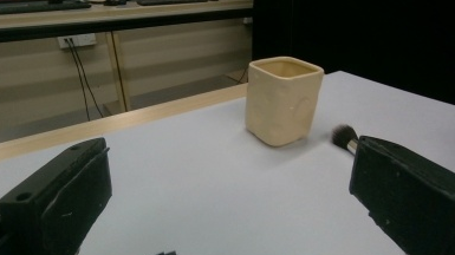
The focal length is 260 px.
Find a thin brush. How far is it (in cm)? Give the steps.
Pixel: (344, 137)
Edge pixels: (341, 146), (351, 128)
Size in the image = √((351 - 341)² + (146 - 128)²) = 21 px
True size ≈ 3.1 cm
Distance = focal length × true size / size in the image = 260 × 3.1 / 21 = 38.4 cm
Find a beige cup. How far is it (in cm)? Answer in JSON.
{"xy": [285, 79], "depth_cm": 31.4}
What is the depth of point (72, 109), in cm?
141.2
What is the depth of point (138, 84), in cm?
156.8
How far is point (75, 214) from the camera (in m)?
0.069
